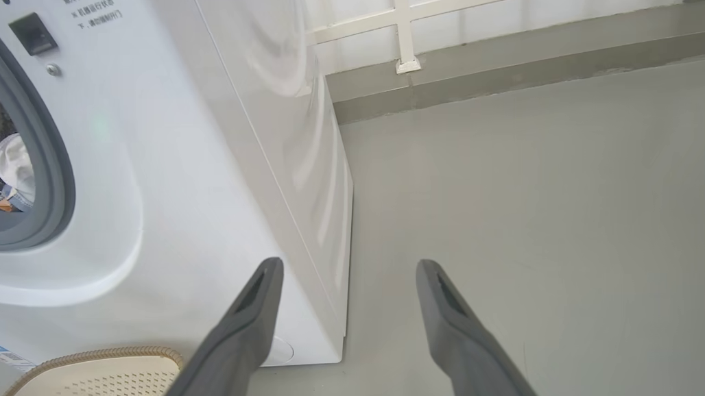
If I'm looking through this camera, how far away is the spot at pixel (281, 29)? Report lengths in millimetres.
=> 372
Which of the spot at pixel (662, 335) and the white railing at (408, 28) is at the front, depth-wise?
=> spot at pixel (662, 335)
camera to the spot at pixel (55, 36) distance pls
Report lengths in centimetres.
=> 19.7
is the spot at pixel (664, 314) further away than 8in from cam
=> Yes.
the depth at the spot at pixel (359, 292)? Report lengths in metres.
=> 0.535
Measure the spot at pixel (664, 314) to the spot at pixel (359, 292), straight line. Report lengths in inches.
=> 15.4
